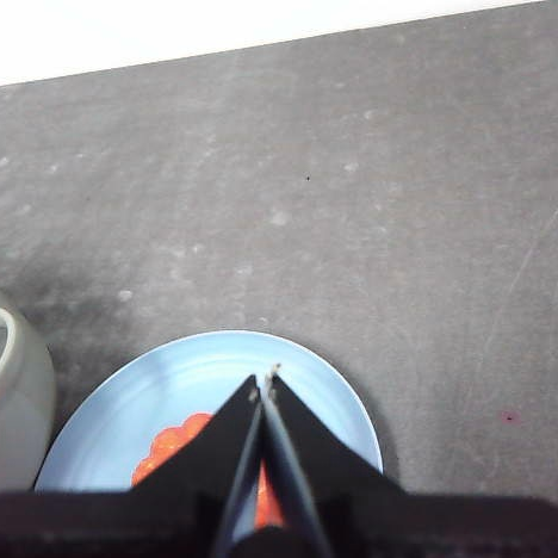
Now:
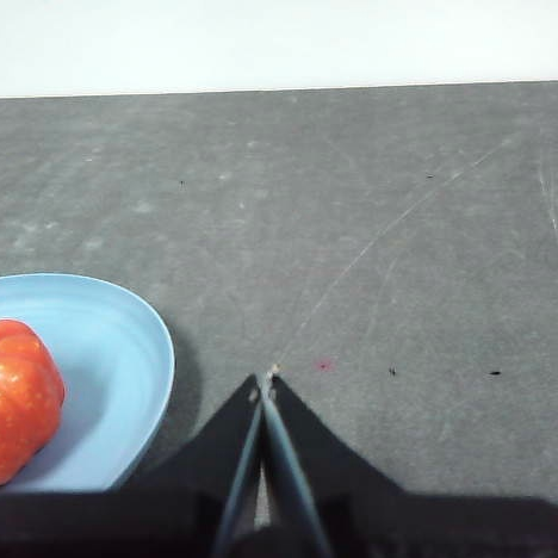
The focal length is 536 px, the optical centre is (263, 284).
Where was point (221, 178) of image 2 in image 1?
[347, 169]
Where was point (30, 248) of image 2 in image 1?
[187, 280]
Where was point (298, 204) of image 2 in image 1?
[440, 201]
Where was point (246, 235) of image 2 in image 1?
[393, 249]
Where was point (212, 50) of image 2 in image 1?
out of view
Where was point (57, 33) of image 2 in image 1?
out of view
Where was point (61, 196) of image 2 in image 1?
[194, 208]
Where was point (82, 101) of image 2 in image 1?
[175, 68]
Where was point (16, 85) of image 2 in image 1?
[103, 55]
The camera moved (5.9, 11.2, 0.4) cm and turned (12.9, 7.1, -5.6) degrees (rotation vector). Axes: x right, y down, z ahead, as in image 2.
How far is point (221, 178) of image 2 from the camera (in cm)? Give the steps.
In image 1: (347, 169)
Lens distortion: small
Corrected for the turn = (347, 169) rotated by (-12.9, -7.1, 5.6) degrees = (283, 297)
Disparity in y = 297 - 178 = 119 px
Pixels from centre = 297 - 284 = 13 px
Depth = (focal length * move down - pixels from centre * move ahead) / disparity = (536 * 11.2 - 13 * 0.4) / 119 = (6003.2 - 5.2) / 119 = 5998 / 119 = 50.4 cm
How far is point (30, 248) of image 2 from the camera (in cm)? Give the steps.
In image 1: (187, 280)
Lens distortion: small
Corrected for the turn = (187, 280) rotated by (-12.9, -7.1, 5.6) degrees = (110, 393)
Disparity in y = 393 - 248 = 145 px
Pixels from centre = 393 - 284 = 109 px
Depth = (focal length * move down - pixels from centre * move ahead) / disparity = (536 * 11.2 - 109 * 0.4) / 145 = (6003.2 - 43.6) / 145 = 5959.6 / 145 = 41.1 cm
